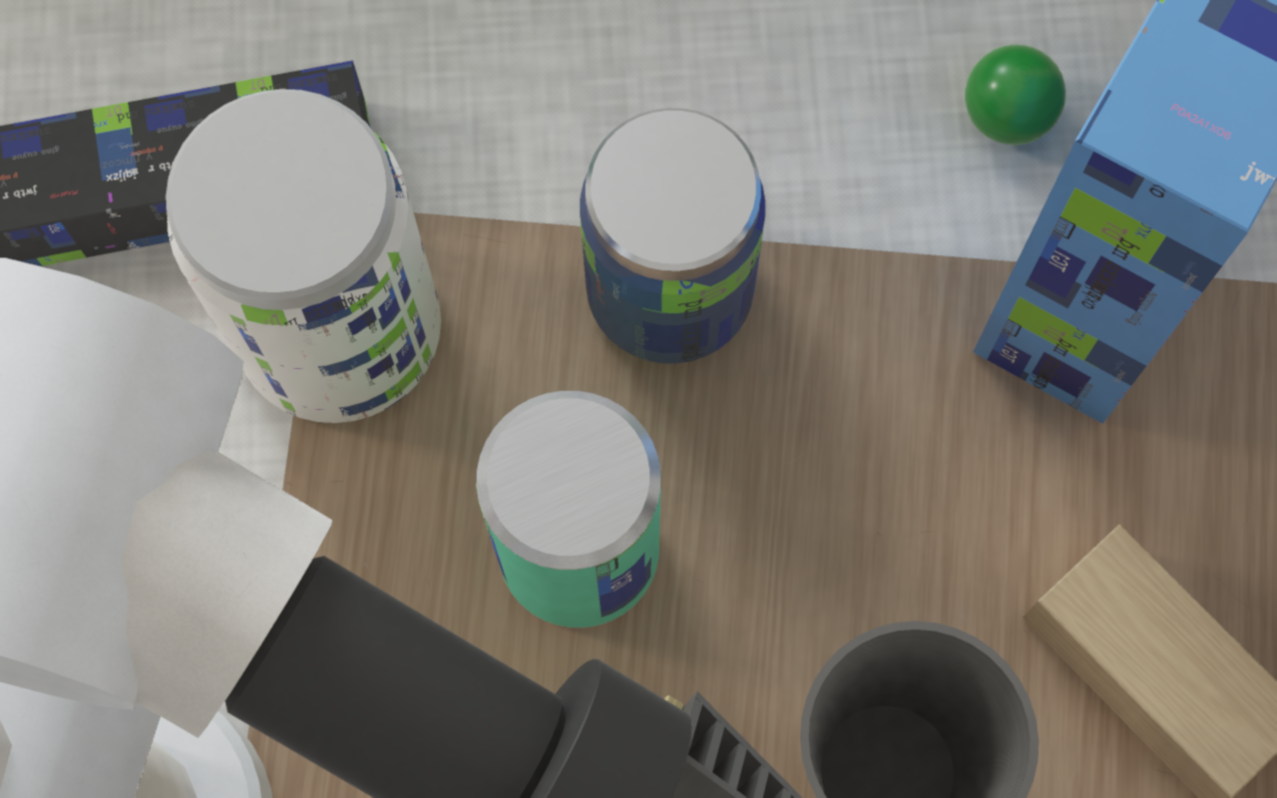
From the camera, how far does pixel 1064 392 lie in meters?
0.864

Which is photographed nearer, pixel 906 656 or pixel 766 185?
pixel 906 656

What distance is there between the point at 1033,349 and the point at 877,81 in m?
0.152

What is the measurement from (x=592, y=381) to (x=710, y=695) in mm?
141

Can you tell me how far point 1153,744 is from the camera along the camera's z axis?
2.707ft

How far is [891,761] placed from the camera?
829 millimetres

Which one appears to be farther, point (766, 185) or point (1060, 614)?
point (766, 185)

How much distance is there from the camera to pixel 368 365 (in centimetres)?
81.2

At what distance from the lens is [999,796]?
29.49 inches

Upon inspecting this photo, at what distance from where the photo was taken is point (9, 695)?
2.024ft

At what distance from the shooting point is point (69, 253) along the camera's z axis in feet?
2.912

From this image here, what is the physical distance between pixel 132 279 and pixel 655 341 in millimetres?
230

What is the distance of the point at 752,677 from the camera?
0.842 m

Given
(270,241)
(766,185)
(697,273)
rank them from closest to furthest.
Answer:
(270,241), (697,273), (766,185)

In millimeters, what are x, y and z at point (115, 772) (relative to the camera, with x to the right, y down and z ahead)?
(-160, 114, 637)

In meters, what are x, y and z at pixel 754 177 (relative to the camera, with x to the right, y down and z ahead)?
(0.044, -0.083, 0.783)

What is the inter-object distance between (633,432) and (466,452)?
0.143 metres
